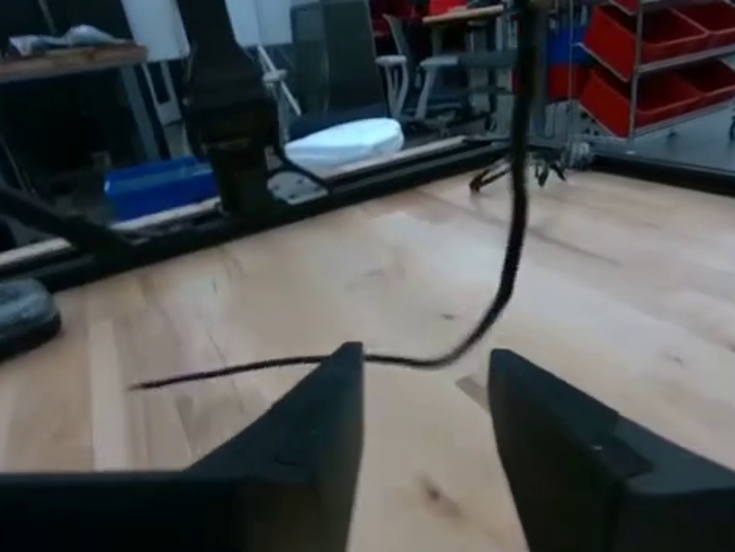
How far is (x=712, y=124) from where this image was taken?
3.581 metres

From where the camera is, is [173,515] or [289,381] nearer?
[173,515]

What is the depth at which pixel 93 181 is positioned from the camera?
2.971 m

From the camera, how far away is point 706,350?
266 mm

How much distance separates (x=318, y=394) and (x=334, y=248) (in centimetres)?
39.2

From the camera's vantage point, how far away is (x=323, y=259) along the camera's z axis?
1.471 feet

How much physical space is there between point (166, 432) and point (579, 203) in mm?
410

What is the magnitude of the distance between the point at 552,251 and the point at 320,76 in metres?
2.742

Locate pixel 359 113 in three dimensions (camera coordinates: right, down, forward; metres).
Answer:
(-0.043, -0.898, 2.814)

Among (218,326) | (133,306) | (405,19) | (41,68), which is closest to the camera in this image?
(218,326)

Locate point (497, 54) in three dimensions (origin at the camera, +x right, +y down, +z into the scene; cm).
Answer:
(89.4, -152.5, 345.9)

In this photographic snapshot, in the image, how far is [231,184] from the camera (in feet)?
1.713

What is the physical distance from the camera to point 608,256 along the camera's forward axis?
1.248ft

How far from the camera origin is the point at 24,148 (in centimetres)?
271.6

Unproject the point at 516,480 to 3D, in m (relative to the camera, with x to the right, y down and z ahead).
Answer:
(0.026, 0.036, 0.088)

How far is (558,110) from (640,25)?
777 mm

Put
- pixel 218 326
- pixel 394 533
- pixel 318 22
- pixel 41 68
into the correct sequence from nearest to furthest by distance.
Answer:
pixel 394 533
pixel 218 326
pixel 41 68
pixel 318 22

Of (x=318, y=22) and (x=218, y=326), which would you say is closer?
(x=218, y=326)

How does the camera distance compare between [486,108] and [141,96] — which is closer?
[141,96]

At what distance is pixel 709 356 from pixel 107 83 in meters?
3.124

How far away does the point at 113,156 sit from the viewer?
296.5 cm

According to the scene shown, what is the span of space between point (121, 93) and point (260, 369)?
290.6 centimetres

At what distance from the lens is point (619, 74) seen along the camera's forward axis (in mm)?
2753
